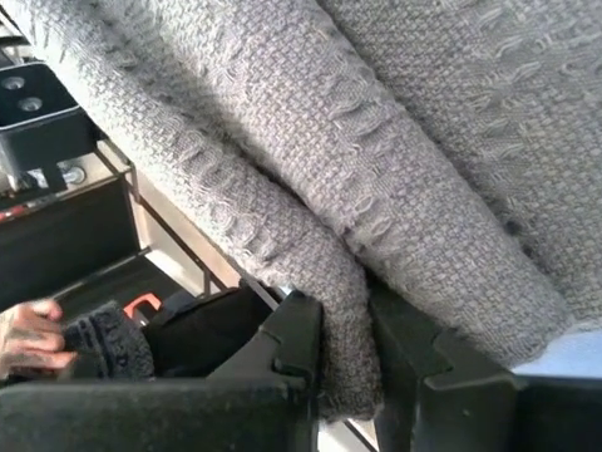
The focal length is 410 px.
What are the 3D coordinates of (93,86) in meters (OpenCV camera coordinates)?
(-0.052, -0.035, 0.101)

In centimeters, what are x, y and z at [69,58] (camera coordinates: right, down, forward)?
(-5.9, -4.3, 10.2)

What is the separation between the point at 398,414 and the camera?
73 mm

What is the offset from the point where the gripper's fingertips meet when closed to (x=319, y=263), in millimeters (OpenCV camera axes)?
(-5, -10, -15)

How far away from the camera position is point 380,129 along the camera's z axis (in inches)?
3.66

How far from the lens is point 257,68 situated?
97mm

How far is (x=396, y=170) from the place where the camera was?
9.2cm

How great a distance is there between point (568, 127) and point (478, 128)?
0.02m

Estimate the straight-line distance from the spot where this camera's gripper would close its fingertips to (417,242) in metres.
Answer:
0.03

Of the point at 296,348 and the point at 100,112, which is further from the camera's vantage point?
the point at 100,112

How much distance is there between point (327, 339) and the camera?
0.09 metres

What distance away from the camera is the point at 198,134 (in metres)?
0.10

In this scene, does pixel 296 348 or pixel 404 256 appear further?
pixel 404 256

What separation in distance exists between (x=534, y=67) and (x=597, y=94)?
1.4 centimetres

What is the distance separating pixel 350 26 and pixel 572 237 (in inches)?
2.93

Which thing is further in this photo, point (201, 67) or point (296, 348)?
point (201, 67)

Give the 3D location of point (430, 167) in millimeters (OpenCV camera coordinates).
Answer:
(30, -13, 93)

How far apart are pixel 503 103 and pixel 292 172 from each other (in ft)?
0.17

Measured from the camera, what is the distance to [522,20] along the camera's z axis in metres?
0.09

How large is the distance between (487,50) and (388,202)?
4.0cm

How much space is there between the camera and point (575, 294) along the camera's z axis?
4.06 inches

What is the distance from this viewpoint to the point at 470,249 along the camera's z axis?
0.09m

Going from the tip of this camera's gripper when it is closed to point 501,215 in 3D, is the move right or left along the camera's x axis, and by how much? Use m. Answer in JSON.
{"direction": "right", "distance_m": 0.041}
